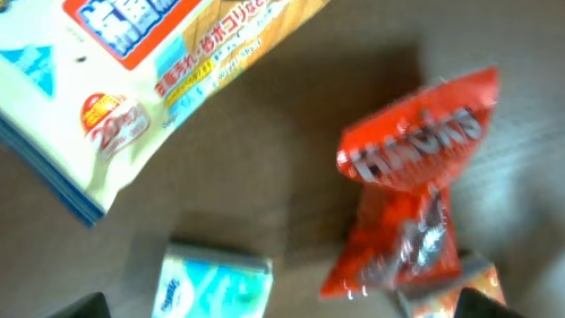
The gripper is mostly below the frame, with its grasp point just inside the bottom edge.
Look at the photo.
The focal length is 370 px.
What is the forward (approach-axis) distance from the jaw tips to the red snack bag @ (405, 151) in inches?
5.3 in
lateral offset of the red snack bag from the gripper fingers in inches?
Right by 2.8 in
